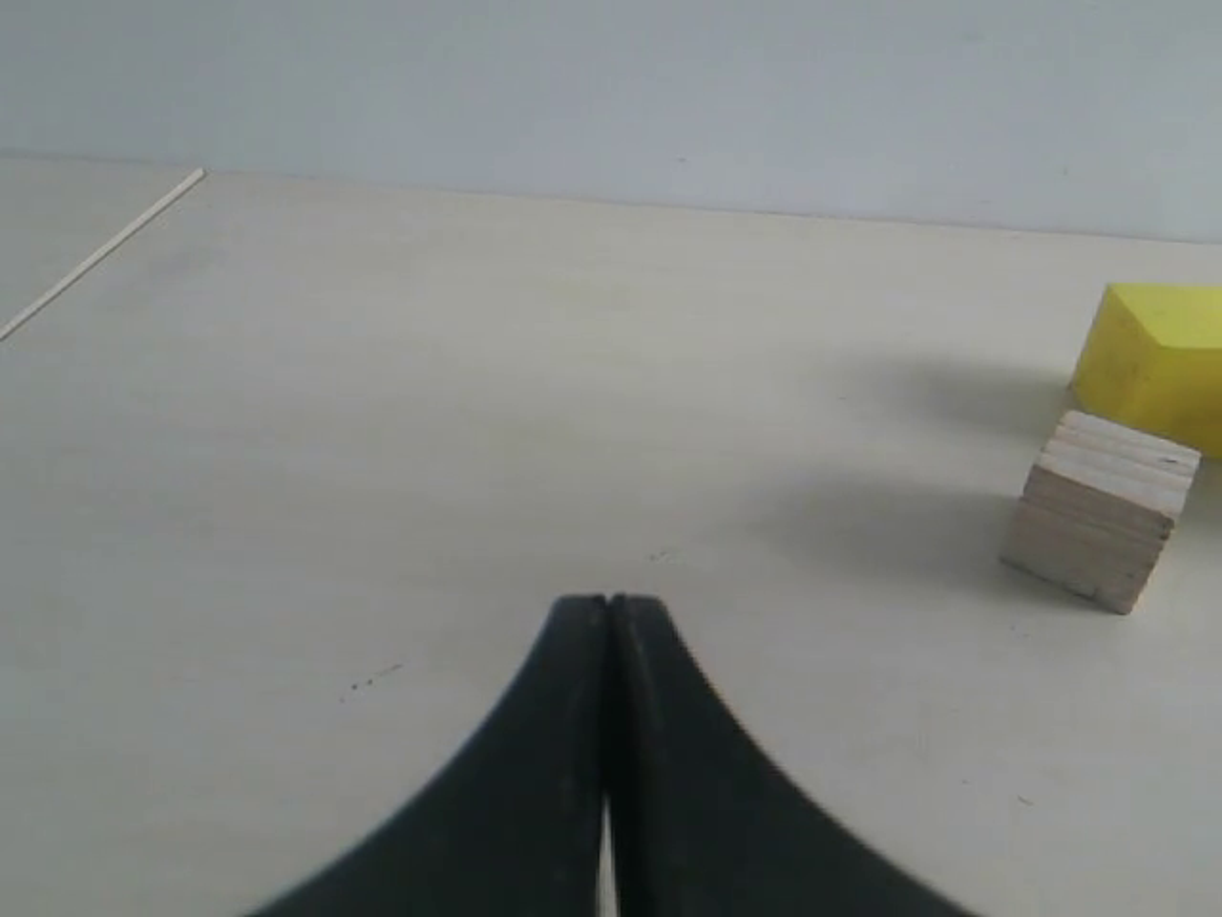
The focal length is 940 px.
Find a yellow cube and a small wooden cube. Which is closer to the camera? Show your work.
Yellow cube: pixel (1148, 373), depth ≈ 41.8 cm
Small wooden cube: pixel (1104, 491), depth ≈ 34.3 cm
Comparison: 34.3 < 41.8
Closer: small wooden cube
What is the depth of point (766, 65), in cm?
60.7
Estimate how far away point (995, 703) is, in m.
0.33
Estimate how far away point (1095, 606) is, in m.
0.36
